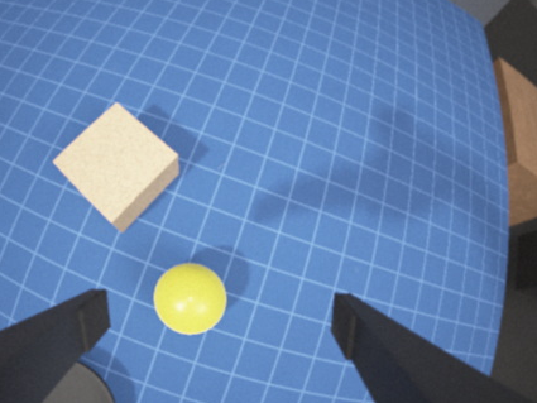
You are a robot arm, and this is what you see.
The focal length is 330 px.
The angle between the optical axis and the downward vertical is 22°.
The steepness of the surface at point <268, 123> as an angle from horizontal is 0°.
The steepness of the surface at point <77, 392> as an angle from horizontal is 0°.
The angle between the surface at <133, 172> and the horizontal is 0°.
